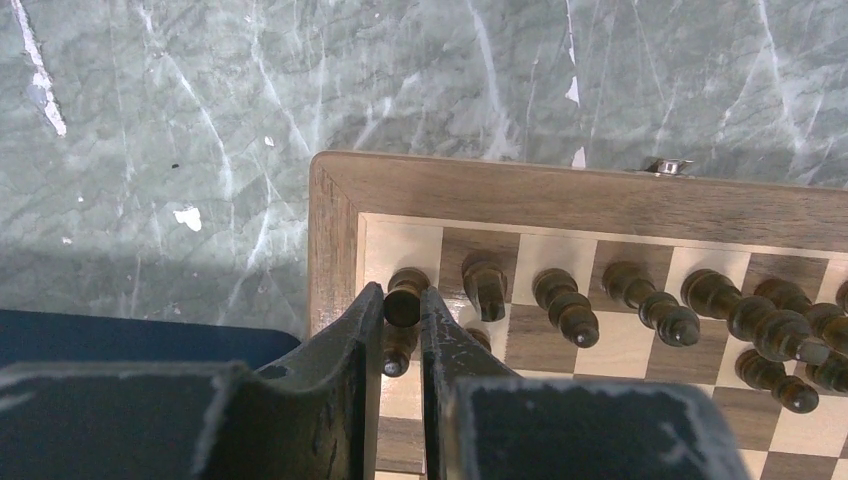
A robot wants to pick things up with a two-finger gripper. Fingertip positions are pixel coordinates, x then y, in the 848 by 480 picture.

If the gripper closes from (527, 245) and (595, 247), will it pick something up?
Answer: No

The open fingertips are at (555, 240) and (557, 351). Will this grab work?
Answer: Yes

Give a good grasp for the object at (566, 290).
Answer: [[516, 322], [599, 267]]

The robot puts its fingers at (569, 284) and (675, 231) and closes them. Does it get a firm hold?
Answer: No

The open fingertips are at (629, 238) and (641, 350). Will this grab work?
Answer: Yes

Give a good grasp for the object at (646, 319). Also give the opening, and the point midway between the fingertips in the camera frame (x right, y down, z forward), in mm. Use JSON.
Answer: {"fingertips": [[604, 303], [673, 290]], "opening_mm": 25, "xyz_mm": [80, 20, 158]}

